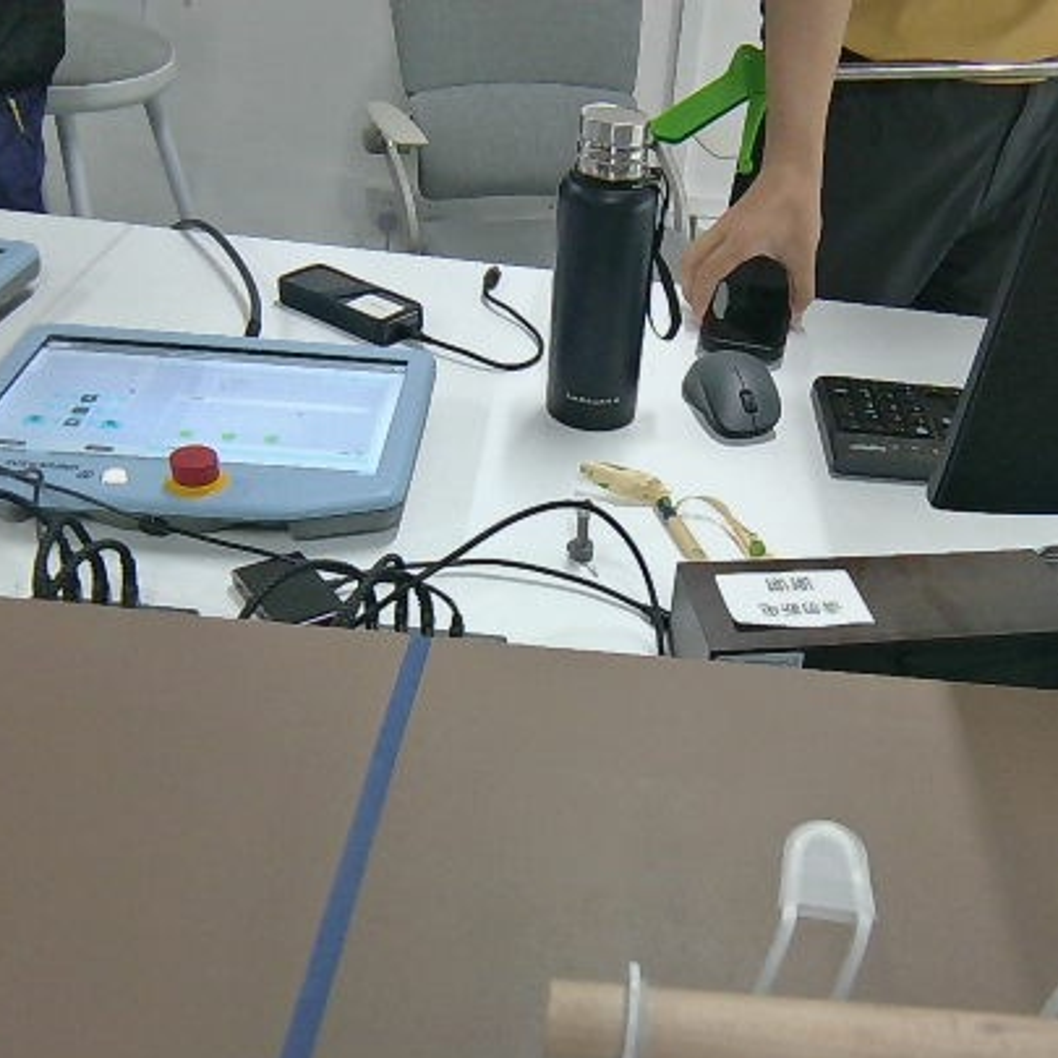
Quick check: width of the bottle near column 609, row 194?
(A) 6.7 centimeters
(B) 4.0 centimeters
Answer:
(A)
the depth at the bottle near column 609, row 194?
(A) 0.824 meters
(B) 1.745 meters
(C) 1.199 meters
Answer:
(A)
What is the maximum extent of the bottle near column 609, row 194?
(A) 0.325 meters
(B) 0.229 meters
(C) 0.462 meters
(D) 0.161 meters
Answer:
(B)
